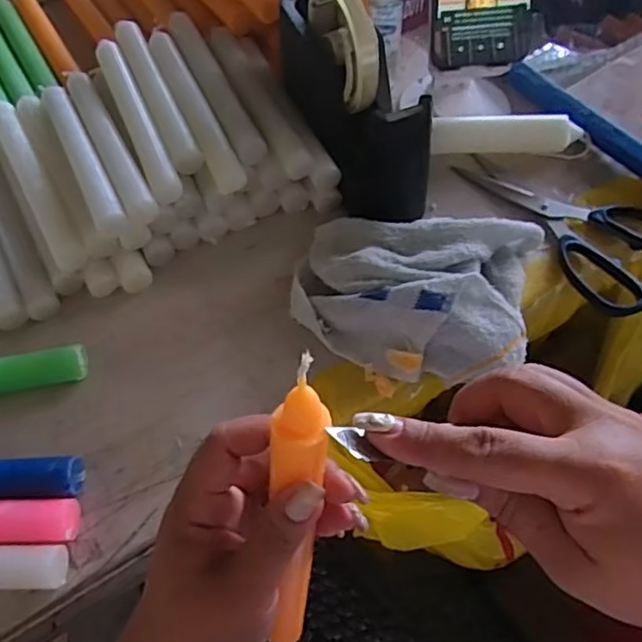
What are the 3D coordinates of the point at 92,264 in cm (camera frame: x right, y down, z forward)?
(-16.6, -4.1, 44.2)

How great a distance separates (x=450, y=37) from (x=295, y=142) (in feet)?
0.473

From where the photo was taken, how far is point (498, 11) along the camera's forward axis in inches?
18.17

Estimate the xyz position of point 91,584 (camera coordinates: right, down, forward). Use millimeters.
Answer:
(-131, 150, 346)

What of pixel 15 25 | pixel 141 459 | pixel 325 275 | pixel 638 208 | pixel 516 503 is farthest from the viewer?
pixel 15 25

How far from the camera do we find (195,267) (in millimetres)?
462

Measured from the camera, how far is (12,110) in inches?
20.12

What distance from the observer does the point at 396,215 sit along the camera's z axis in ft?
1.481

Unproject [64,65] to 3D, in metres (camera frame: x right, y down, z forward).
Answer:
(-0.243, -0.242, 0.574)

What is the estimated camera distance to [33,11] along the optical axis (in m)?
0.632

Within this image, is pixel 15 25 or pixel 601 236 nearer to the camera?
pixel 601 236

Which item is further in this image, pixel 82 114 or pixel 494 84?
pixel 494 84

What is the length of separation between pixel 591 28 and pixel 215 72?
56.3 cm

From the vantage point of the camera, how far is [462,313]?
1.290 feet

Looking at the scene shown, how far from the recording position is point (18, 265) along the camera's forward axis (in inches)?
17.46

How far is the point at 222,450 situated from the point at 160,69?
377mm

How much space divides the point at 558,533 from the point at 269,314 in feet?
0.842

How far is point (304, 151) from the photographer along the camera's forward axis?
45.3cm

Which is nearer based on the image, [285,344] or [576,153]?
[285,344]

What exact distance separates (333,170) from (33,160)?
235 mm

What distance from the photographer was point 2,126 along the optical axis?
50.4 centimetres

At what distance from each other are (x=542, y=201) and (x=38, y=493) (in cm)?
40.5

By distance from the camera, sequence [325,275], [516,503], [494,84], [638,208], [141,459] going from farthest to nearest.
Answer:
[494,84] > [638,208] > [325,275] > [141,459] > [516,503]
